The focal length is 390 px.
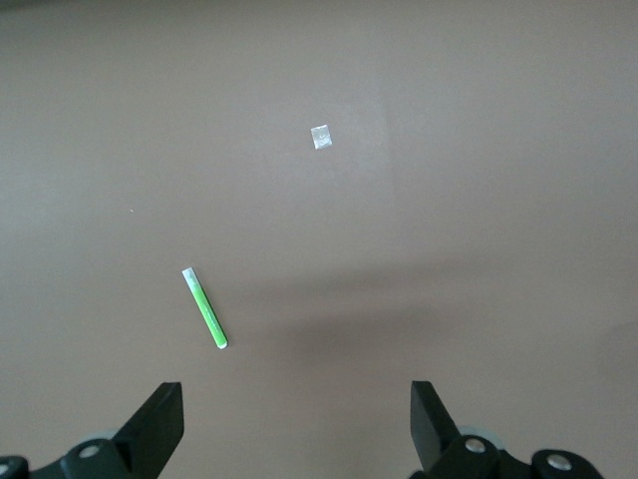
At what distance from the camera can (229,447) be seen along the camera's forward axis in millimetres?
617

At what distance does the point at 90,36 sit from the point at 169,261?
1.114ft

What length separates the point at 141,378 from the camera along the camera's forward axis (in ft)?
2.01

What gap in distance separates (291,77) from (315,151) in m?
0.11

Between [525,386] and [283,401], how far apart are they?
1.193 ft

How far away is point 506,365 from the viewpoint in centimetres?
56.3

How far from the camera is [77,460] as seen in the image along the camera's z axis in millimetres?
100

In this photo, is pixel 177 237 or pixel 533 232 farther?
pixel 177 237

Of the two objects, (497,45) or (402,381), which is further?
(402,381)

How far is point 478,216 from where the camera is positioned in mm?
537

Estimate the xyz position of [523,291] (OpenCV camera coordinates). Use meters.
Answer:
(0.287, 0.068, 0.547)

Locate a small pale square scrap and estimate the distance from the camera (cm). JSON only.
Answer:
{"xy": [319, 136], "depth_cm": 54.0}

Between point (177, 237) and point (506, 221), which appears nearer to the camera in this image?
point (506, 221)

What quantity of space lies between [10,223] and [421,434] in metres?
0.70

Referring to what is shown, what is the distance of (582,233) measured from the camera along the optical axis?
0.53 m

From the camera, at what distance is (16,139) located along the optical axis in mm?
574

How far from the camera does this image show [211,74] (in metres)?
0.54

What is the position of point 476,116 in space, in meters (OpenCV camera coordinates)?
(0.208, -0.172, 0.520)
